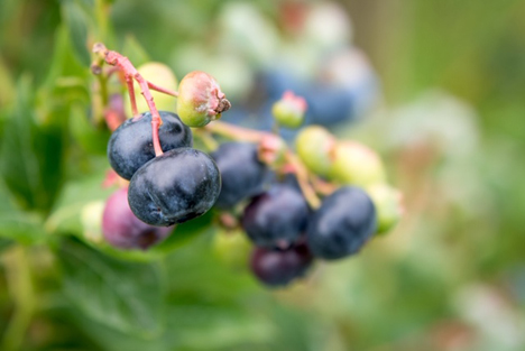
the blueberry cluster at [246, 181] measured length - 5.4 cm
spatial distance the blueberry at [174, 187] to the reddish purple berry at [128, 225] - 2.5 cm
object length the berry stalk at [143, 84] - 1.9 cm
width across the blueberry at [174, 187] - 1.4 cm
